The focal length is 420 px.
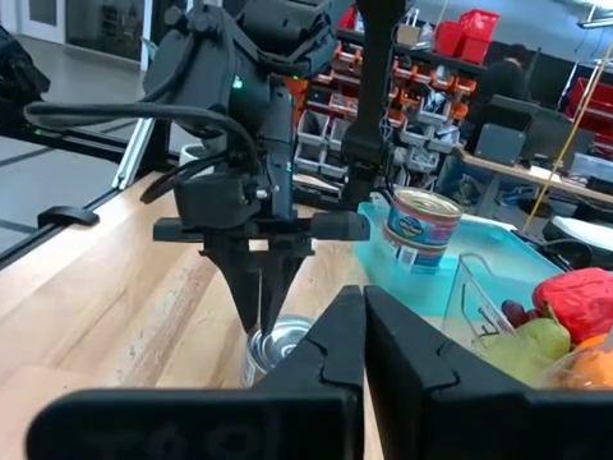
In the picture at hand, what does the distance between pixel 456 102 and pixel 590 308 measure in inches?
87.31

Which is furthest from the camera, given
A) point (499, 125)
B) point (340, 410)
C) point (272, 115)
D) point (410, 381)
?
point (499, 125)

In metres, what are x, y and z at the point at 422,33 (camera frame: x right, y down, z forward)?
(0.666, -1.128, 2.342)

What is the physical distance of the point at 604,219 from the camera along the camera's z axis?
7.535 ft

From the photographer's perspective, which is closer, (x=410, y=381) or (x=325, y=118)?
(x=410, y=381)

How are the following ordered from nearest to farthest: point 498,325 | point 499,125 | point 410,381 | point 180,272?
1. point 410,381
2. point 498,325
3. point 180,272
4. point 499,125

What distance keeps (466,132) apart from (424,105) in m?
0.288

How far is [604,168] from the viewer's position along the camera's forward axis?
2.168 metres

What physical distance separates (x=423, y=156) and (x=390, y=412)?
2.444m

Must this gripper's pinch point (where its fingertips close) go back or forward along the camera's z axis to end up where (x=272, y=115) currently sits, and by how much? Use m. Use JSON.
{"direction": "forward", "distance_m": 0.190}

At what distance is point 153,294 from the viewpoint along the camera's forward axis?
1.339 feet

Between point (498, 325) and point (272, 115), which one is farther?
point (498, 325)

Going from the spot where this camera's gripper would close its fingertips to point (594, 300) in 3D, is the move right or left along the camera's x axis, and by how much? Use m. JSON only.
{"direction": "right", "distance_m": 0.259}

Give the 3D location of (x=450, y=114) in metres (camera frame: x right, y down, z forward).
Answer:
(0.831, -0.668, 2.350)

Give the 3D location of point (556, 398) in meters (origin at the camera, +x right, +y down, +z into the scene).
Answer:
(0.021, 0.014, 0.033)

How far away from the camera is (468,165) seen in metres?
2.315

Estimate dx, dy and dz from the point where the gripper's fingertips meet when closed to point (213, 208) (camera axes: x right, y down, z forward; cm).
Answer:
(-7.7, -3.4, 17.5)

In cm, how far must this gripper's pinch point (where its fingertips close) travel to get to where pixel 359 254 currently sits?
47.4

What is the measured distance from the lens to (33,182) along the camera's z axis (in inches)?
96.12

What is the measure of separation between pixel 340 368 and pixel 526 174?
241.5 cm

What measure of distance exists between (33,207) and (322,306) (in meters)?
2.250

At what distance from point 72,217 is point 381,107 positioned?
45.1 centimetres

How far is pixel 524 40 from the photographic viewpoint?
386.3 centimetres

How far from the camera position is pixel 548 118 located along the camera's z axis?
7.226 feet

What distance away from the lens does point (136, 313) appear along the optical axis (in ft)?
1.239

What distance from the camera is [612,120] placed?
3.372 metres

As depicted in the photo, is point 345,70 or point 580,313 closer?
point 580,313
